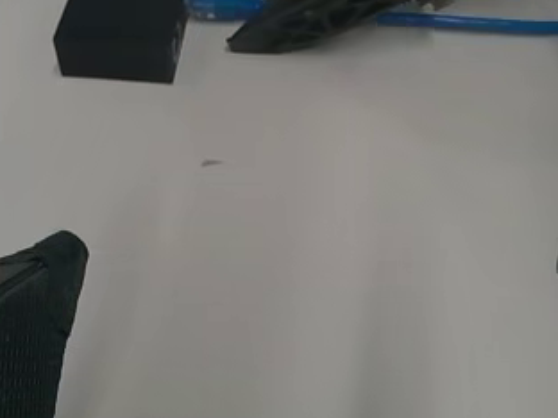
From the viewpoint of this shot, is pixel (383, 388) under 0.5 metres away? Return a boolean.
true
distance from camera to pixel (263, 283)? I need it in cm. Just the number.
21.4
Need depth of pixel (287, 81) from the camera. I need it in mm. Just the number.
264
